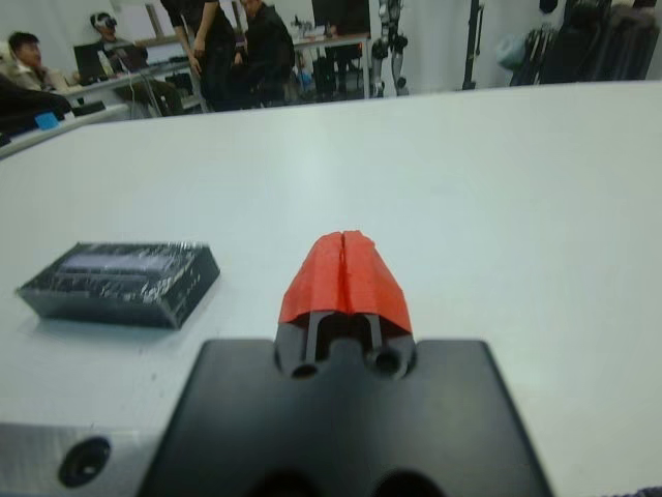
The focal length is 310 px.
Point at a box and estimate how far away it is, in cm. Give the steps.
Pixel: (120, 284)
Endpoints: (23, 285), (209, 285)
Span in the image = 209 − 23 = 186 px
Real span ≈ 11.7 cm
Distance from the camera = focal length × real span ÷ span in the image = 310 × 11.7 ÷ 186 = 19.5 cm
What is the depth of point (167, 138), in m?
0.60
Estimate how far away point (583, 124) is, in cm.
39.9
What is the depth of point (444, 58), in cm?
271.2
